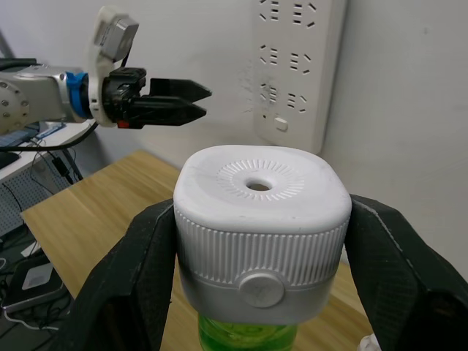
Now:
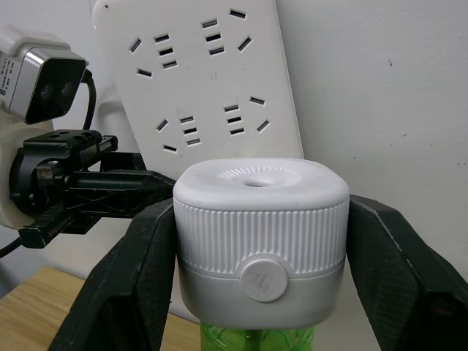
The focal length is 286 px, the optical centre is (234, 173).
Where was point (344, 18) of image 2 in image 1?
out of view
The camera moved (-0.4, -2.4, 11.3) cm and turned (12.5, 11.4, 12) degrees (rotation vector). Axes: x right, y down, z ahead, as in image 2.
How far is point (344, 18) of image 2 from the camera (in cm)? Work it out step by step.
Match in image 1: out of view, so can't triangulate
Depth by eye ≈ 15.0 cm
